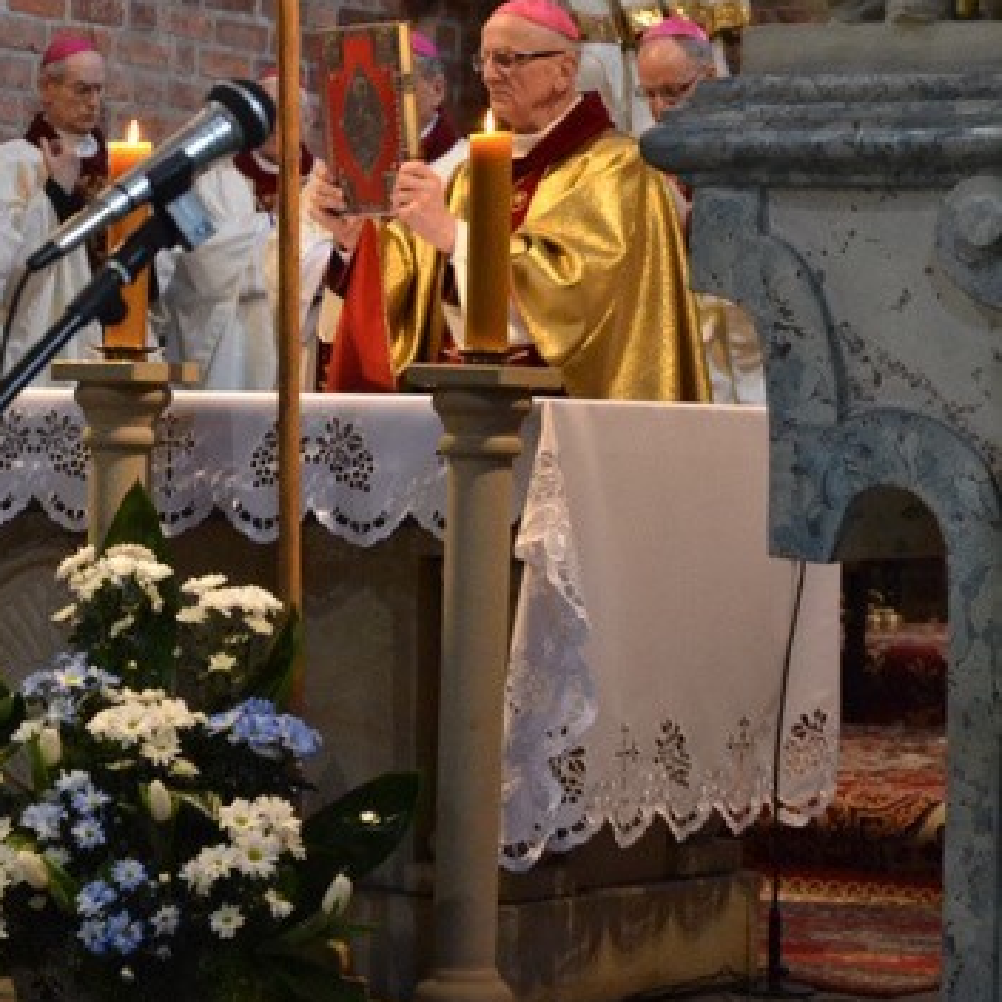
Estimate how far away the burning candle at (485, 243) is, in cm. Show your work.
Edge pixels: (490, 130), (487, 358)
True size ≈ 34.5 cm
Size in pixels = √((490 − 487)² + (358 − 130)²) = 228 px
Focal length ≈ 3420 px
Depth = focal length × true size / size in pixels = 3420 × 34.5 / 228 = 517.5 cm
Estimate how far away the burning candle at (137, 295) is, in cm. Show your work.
Edge pixels: (128, 124), (128, 358)
True size ≈ 37.5 cm
Size in pixels = 358 − 124 = 234 px
Depth = focal length × true size / size in pixels = 3420 × 37.5 / 234 = 548.1 cm
